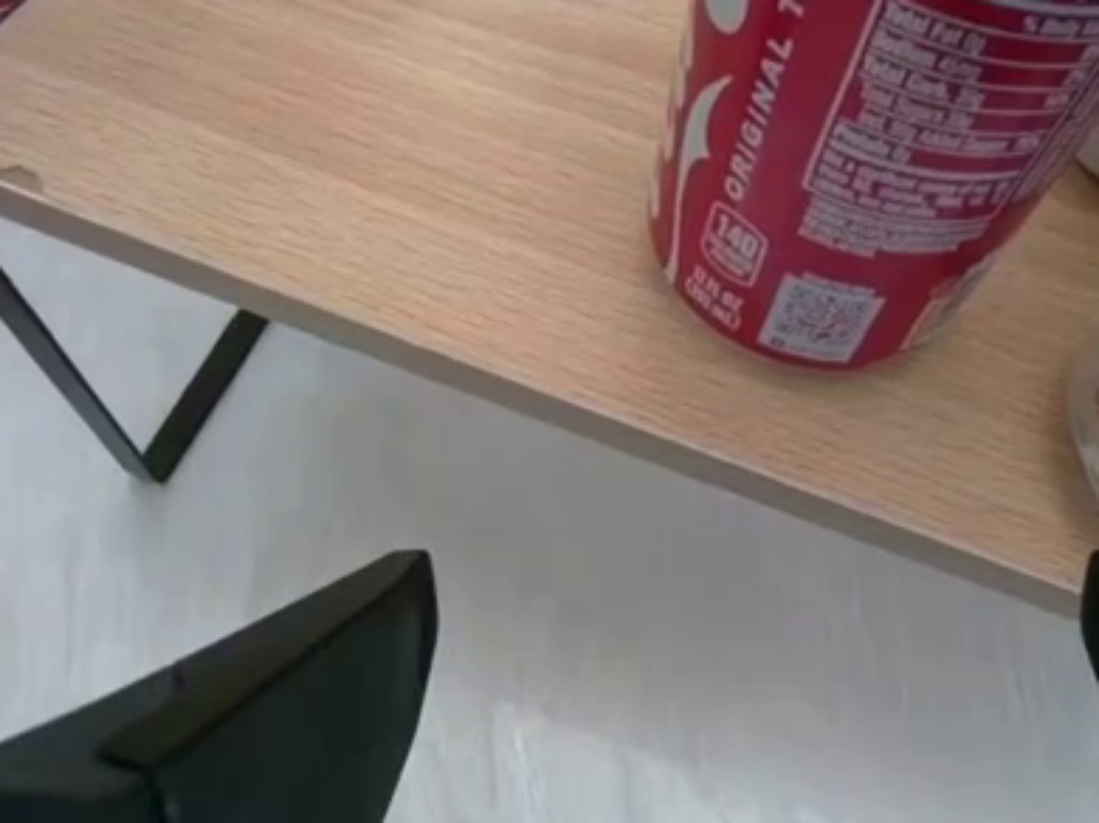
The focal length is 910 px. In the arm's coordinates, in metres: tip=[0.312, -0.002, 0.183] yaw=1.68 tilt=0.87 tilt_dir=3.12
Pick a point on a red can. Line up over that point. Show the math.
Red can: pixel (911, 142)
Where the gripper would land: (624, 813)
Offset right in the picture ~ 0.018 m
Offset up in the picture ~ 0.061 m
Picture right, in the arm's axes = (cos(yaw), sin(yaw)) = (cos(1.68), sin(1.68)) = (-0.109, 0.994)
Picture up, in the arm's axes = (-sin(yaw), cos(yaw)) = (-0.994, -0.109)
Move = offset right * picture right + offset up * picture up = 0.018 * (-0.109, 0.994) + 0.061 * (-0.994, -0.109) = (-0.063, 0.011) m
New position = tip + move = (0.312, -0.002) + (-0.063, 0.011) = (0.249, 0.009) m
Distance to move = sqrt((-0.063)**2 + 0.011**2) = 0.064 m
Lined up already (within 0.02 m)? 0.064 >= 0.02, so no
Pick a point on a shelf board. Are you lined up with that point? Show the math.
Shelf board: pixel (407, 201)
Where the gripper would land: (624, 813)
Offset right in the picture ~ -0.060 m
Offset up in the picture ~ 0.093 m
Picture right, in the arm's axes = (cos(yaw), sin(yaw)) = (cos(1.68), sin(1.68)) = (-0.109, 0.994)
Picture up, in the arm's axes = (-sin(yaw), cos(yaw)) = (-0.994, -0.109)
Move = offset right * picture right + offset up * picture up = -0.060 * (-0.109, 0.994) + 0.093 * (-0.994, -0.109) = (-0.086, -0.070) m
New position = tip + move = (0.312, -0.002) + (-0.086, -0.070) = (0.226, -0.072) m
Distance to move = sqrt((-0.086)**2 + (-0.070)**2) = 0.111 m
Lined up (within 0.02 m)? 0.111 >= 0.02, so no
